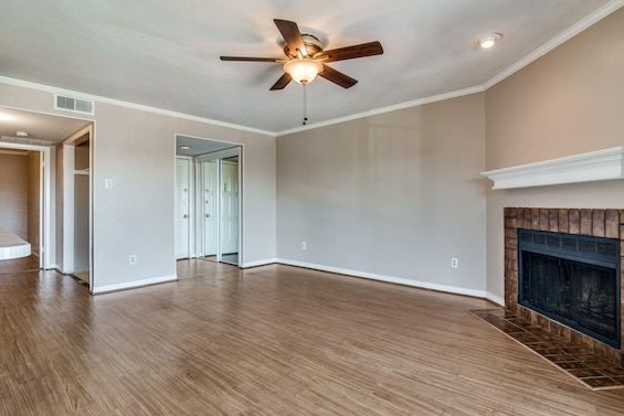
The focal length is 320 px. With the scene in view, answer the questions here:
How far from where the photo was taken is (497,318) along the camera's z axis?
3191 mm

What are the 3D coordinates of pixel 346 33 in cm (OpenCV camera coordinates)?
(28, -142, 260)

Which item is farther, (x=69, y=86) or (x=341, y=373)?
(x=69, y=86)

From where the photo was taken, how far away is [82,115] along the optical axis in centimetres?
411

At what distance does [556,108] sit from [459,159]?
4.17 feet

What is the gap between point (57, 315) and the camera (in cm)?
348

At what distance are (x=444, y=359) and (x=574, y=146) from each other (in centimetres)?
201

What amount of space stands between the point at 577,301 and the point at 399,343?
1.55 meters

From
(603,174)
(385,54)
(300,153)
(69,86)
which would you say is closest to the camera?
(603,174)

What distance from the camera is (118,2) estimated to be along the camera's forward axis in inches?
88.3

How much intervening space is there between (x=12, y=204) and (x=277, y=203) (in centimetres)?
699

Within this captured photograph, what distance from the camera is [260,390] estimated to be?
2.04 metres

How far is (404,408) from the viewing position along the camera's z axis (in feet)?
5.99

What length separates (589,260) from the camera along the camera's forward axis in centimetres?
249

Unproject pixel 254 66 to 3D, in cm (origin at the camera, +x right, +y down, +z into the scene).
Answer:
(-57, -141, 321)

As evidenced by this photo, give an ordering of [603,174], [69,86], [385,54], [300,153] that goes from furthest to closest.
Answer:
[300,153] → [69,86] → [385,54] → [603,174]

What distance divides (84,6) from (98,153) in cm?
239

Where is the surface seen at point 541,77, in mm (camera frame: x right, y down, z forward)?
(2124, -1203, 2906)

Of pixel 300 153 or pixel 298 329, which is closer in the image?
pixel 298 329

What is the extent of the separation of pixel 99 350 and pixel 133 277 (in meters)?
2.06

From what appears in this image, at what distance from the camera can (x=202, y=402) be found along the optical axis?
193 centimetres

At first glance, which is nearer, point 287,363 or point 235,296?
point 287,363

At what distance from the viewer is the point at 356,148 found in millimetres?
5082
